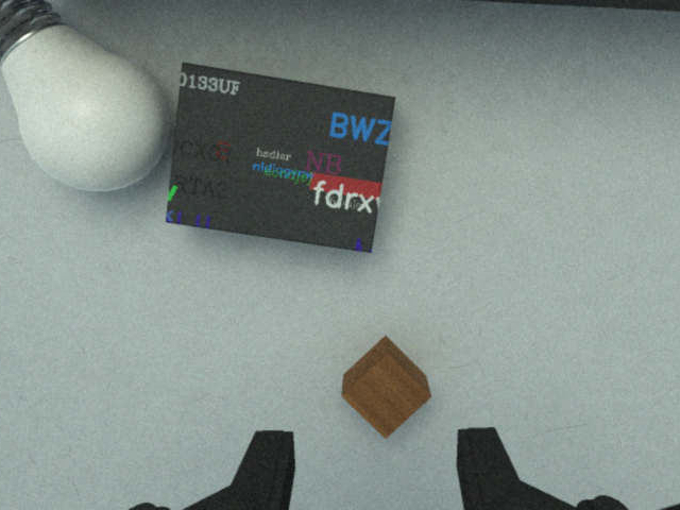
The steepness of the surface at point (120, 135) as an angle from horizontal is 39°.
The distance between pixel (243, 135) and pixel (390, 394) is 4.2 in.
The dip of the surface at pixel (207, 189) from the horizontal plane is 0°.
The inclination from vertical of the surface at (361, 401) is 90°.
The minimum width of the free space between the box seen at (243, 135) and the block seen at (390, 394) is 1.5 in.
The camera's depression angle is 80°.
